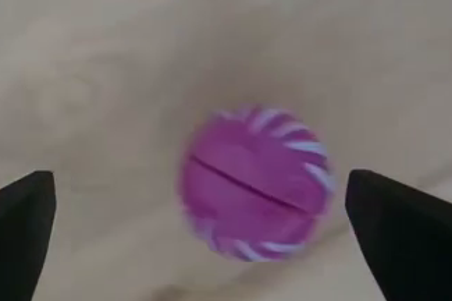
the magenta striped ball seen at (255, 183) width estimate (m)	0.051
